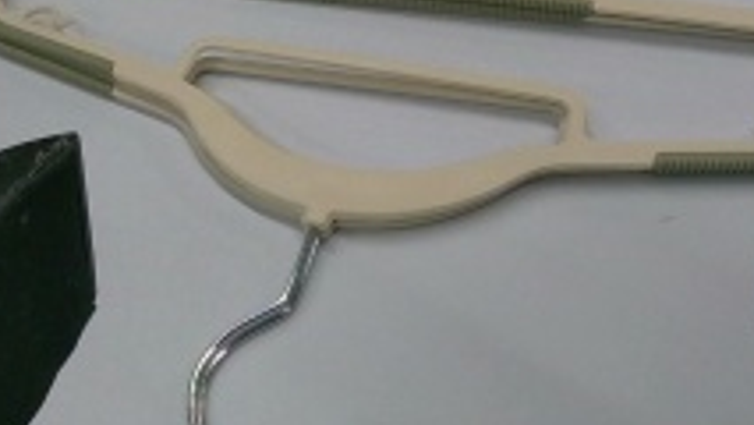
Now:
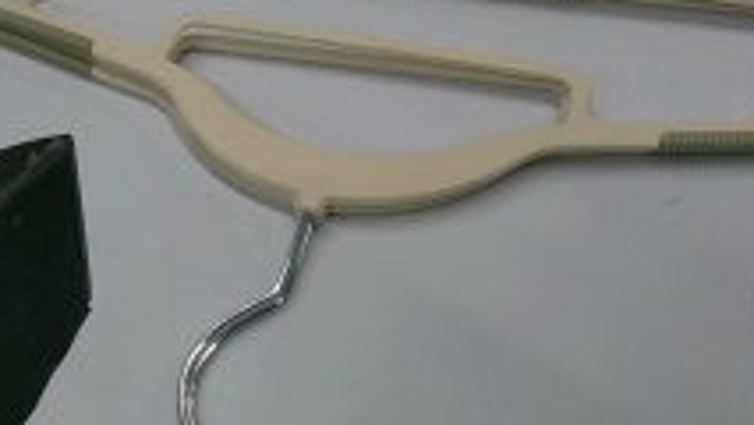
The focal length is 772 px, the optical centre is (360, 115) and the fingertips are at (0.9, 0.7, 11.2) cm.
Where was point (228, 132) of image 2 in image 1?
[239, 150]
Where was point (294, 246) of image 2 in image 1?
[301, 258]
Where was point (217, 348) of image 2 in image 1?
[226, 354]
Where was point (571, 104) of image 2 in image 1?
[569, 125]
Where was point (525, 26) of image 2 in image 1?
[526, 50]
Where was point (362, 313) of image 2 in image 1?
[365, 322]
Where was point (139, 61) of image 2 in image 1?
[158, 83]
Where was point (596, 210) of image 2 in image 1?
[593, 226]
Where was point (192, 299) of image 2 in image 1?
[203, 308]
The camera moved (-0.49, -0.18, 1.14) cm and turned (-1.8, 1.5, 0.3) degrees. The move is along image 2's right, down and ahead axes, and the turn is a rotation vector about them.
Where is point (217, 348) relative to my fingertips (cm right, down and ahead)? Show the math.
Match in image 1: (226, 354)
Lens distortion: small
With the camera's turn undone = (226, 354) rotated by (1.8, -1.5, -0.3) degrees = (208, 330)
Shift in y = 330 − 348 = -18 px
Pixels from centre = 330 − 115 = 215 px
Depth = (focal length × move down − pixels from centre × move ahead) ÷ shift = (772 × (-0.18) − 215 × 1.14) ÷ (-18) = (-138.96 − 245.1) ÷ (-18) = -384.06 ÷ (-18) = 21.3 cm
Right of the camera = (x − centre x) × depth ÷ focal length = (217 − 360) × 21.3 ÷ 772 = -3.9 cm
Down from the camera = (y − centre y) × depth ÷ focal length = (348 − 115) × 21.3 ÷ 772 = 6.4 cm
From the fingertips = (right, down, depth) − fingertips = (-3.9, 6.4, 21.3) − (0.9, 0.7, 11.2) = (-4.8, 5.7, 10.1) cm
Is that point where the fingertips would close? no
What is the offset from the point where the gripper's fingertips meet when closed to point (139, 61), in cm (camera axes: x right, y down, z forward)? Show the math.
Match in image 1: (158, 83)
Lens distortion: small
With the camera's turn undone = (158, 83) rotated by (1.8, -1.5, -0.3) degrees = (136, 59)
Shift in x = 136 − 139 = -3 px, too small to triangulate
Depth by eye ≈ 28.3 cm
Right of the camera = (x − centre x) × depth ÷ focal length = (139 − 360) × 28.3 ÷ 772 = -8.1 cm
Down from the camera = (y − centre y) × depth ÷ focal length = (61 − 115) × 28.3 ÷ 772 = -2.0 cm
From the fingertips = (right, down, depth) − fingertips = (-8.1, -2.0, 28.3) − (0.9, 0.7, 11.2) = (-9.0, -2.7, 17.1) cm
Is that point where the fingertips would close? no
